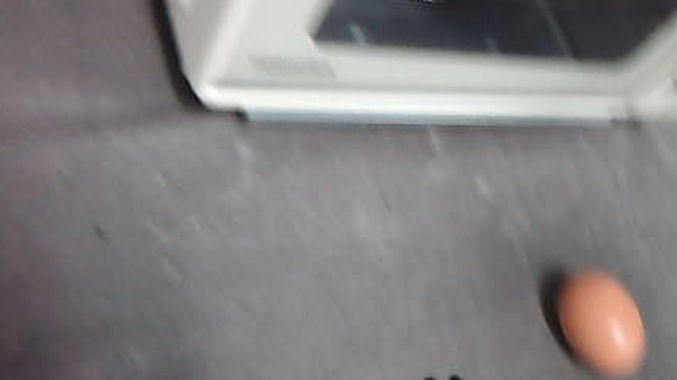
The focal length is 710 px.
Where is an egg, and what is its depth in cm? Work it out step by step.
Location: (597, 310)
Endpoints: (567, 342), (636, 308)
Size in pixels = sqrt((636 - 567)**2 + (342 - 308)**2) = 77 px
Actual size ~ 4.3 cm
Distance = focal length * actual size / size in pixels = 710 * 4.3 / 77 = 39.6 cm
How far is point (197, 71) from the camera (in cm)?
33.1
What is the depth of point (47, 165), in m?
0.32
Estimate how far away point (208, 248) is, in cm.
33.4
